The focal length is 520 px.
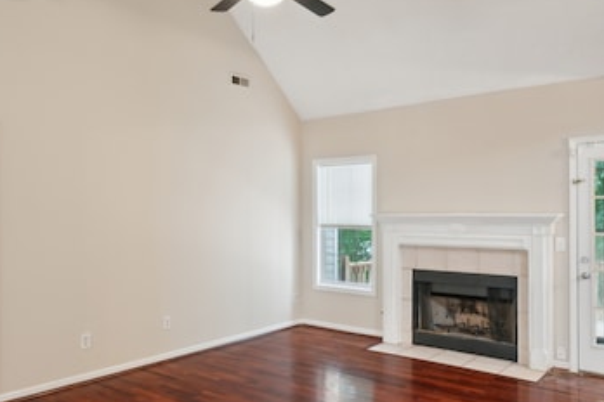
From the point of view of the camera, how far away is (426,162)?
5.83 meters

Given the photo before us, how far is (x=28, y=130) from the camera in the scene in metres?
4.30

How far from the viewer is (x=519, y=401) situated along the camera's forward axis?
4.08m

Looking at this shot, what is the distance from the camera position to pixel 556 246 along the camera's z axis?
4.89 meters

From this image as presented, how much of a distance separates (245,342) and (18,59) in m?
3.66

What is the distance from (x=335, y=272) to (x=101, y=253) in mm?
3082

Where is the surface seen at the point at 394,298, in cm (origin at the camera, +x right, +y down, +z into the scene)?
(106, 112, 588)

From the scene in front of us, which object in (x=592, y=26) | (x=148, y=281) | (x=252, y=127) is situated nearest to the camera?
(x=592, y=26)

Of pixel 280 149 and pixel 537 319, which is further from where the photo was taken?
pixel 280 149

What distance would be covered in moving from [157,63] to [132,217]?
5.13ft

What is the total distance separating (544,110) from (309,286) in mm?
3562

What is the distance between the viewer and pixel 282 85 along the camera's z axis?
261 inches

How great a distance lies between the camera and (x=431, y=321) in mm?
5781

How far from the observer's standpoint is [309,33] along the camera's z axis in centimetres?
565

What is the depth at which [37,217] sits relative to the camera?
4.34 meters

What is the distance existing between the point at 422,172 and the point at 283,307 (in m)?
2.47

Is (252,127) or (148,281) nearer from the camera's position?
(148,281)

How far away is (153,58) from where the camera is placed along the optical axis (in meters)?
5.19

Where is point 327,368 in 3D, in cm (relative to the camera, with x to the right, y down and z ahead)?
(25, 161, 497)

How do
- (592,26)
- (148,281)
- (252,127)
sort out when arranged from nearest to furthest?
1. (592,26)
2. (148,281)
3. (252,127)

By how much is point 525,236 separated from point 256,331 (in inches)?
127

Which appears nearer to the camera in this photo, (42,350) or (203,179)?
(42,350)

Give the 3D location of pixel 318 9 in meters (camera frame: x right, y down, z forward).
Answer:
(0.11, -1.27, 3.44)
